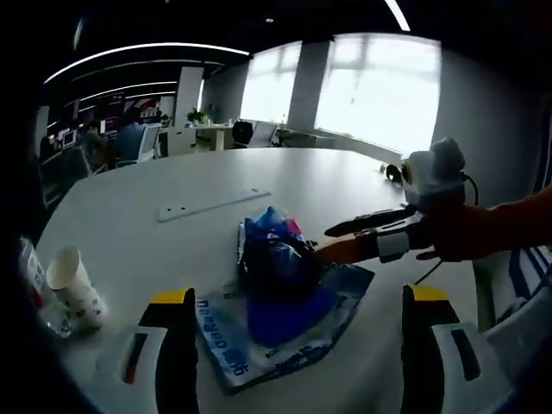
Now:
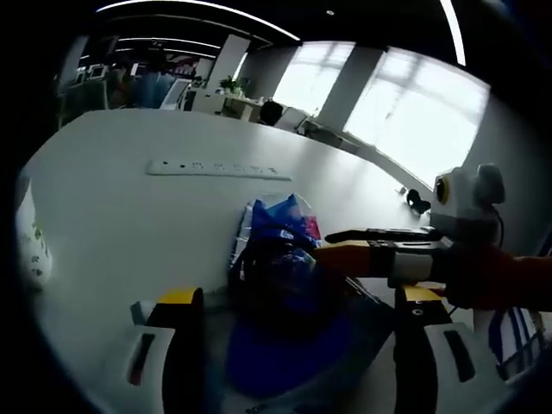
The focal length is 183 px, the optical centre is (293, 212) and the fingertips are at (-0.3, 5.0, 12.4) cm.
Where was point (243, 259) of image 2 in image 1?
[244, 260]
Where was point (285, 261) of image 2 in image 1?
[272, 253]
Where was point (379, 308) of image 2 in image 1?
[356, 269]
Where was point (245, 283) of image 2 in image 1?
[250, 273]
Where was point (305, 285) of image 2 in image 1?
[292, 265]
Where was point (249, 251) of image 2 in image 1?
[246, 254]
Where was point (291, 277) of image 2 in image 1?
[279, 262]
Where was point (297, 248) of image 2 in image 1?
[279, 242]
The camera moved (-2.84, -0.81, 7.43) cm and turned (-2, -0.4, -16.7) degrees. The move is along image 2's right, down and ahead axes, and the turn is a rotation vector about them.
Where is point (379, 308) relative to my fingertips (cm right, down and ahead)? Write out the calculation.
In image 1: (356, 269)
Lens distortion: too large to triangulate
Depth by eye ≈ 15.6 cm
Right of the camera ≈ 9.0 cm
Down from the camera ≈ 10.0 cm
From the fingertips = (right, down, depth) - fingertips = (9.0, 10.0, 15.6) - (-0.3, 5.0, 12.4) = (9.3, 5.0, 3.2) cm
Between the fingers? no
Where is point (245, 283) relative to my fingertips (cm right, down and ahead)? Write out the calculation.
In image 1: (250, 273)
Lens distortion: too large to triangulate
Depth by eye ≈ 13.8 cm
Right of the camera ≈ -3.9 cm
Down from the camera ≈ 5.8 cm
From the fingertips = (right, down, depth) - fingertips = (-3.9, 5.8, 13.8) - (-0.3, 5.0, 12.4) = (-3.6, 0.8, 1.4) cm
Between the fingers? maybe
